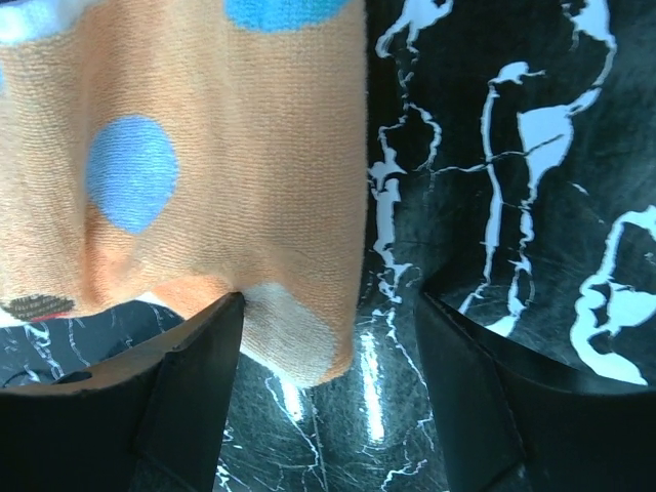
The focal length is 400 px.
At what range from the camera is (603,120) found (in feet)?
0.342

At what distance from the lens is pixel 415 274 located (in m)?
0.146

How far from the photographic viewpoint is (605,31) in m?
0.096

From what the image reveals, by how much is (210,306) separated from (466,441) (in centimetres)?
8.2

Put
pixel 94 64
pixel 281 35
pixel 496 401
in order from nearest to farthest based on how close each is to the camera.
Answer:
pixel 496 401, pixel 281 35, pixel 94 64

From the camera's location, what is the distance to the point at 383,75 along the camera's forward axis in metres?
0.118

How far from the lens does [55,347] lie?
275 mm

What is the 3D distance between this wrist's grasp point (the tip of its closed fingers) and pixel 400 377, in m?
0.054

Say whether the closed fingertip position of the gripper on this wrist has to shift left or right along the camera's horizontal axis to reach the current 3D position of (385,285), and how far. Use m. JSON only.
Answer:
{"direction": "right", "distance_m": 0.022}

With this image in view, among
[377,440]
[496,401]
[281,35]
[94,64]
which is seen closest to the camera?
[496,401]

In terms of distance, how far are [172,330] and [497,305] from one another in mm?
107

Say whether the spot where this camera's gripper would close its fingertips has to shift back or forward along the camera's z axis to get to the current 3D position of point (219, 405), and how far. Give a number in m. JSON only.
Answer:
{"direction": "back", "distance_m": 0.032}

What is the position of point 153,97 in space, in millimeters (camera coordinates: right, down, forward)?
(-57, -49, 127)

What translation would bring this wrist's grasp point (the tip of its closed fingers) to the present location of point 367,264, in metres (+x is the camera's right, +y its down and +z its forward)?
(0.015, -0.014, 0.003)

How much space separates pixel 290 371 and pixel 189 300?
52 millimetres

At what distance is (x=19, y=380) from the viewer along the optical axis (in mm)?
324

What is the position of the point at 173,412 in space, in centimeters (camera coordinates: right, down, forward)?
(-3.3, 3.4, 8.4)

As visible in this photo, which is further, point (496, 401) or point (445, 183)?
point (445, 183)

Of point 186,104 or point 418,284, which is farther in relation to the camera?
point 418,284

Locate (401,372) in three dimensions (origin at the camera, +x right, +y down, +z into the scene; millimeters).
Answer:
(30, 53, 173)

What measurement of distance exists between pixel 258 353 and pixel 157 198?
68 mm

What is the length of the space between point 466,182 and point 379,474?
0.168 metres

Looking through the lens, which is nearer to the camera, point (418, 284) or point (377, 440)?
point (418, 284)

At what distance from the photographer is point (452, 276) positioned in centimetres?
14.2

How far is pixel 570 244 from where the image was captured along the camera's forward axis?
4.82 inches

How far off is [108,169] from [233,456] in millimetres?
205

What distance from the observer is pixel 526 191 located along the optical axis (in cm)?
11.9
